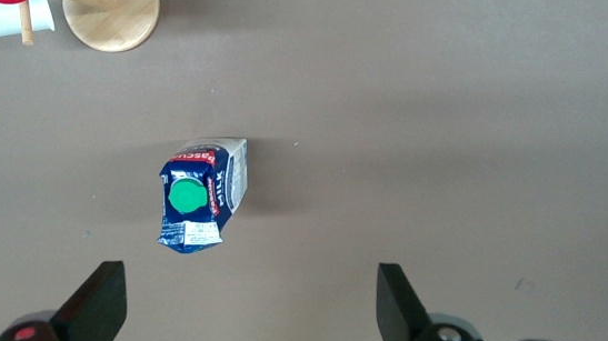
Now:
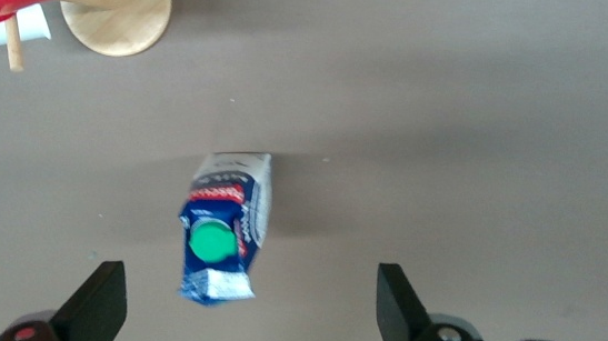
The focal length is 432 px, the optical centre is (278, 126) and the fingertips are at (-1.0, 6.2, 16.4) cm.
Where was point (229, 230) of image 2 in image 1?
[202, 185]
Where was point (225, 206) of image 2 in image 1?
[199, 166]
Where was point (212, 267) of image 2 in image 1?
[188, 218]
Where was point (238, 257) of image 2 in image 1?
[210, 209]
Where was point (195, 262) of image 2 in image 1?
[172, 214]
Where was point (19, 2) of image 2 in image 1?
out of view
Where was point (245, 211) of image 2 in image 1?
[219, 179]
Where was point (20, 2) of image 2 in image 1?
out of view
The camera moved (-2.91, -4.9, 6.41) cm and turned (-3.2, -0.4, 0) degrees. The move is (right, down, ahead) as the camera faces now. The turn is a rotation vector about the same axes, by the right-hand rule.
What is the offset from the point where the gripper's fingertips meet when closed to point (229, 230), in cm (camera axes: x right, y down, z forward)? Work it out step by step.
In image 1: (202, 185)
Lens distortion: small
Corrected for the turn = (202, 185) rotated by (3.2, 0.4, 0) degrees = (206, 161)
Parallax in y = 161 - 230 = -69 px
Pixels from centre = 161 - 126 = 35 px
Depth = (focal length * move down - pixels from centre * move ahead) / parallax = (432 * (-4.9) - 35 * 6.41) / (-69) = (-2116.8 - 224.35) / (-69) = -2341.15 / (-69) = 33.9 cm
Right of the camera = (x - centre x) * depth / focal length = (229 - 278) * 33.9 / 432 = -3.8 cm
Down from the camera = (y - centre y) * depth / focal length = (230 - 126) * 33.9 / 432 = 8.2 cm
Offset = (right, down, depth) - fingertips = (-3.8, 8.2, 33.9) - (-1.0, 6.2, 16.4) = (-2.8, 2.0, 17.5) cm
Between the fingers? no
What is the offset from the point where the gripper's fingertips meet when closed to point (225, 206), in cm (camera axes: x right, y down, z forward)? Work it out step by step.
In image 1: (199, 166)
Lens distortion: small
Corrected for the turn = (199, 166) rotated by (3.2, 0.4, 0) degrees = (202, 142)
Parallax in y = 142 - 206 = -64 px
Pixels from centre = 142 - 126 = 16 px
Depth = (focal length * move down - pixels from centre * move ahead) / parallax = (432 * (-4.9) - 16 * 6.41) / (-64) = (-2116.8 - 102.56) / (-64) = -2219.36 / (-64) = 34.7 cm
Right of the camera = (x - centre x) * depth / focal length = (225 - 278) * 34.7 / 432 = -4.3 cm
Down from the camera = (y - centre y) * depth / focal length = (206 - 126) * 34.7 / 432 = 6.4 cm
Offset = (right, down, depth) - fingertips = (-4.3, 6.4, 34.7) - (-1.0, 6.2, 16.4) = (-3.3, 0.2, 18.3) cm
Between the fingers? no
